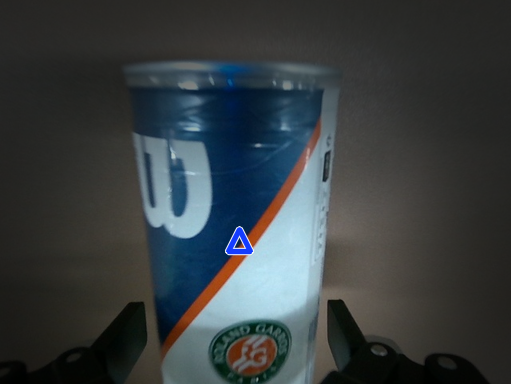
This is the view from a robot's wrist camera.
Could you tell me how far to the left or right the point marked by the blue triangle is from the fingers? right: 0.4 centimetres
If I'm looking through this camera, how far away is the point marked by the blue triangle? 10.3 centimetres
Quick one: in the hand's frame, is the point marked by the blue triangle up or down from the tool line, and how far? up: 5.1 centimetres
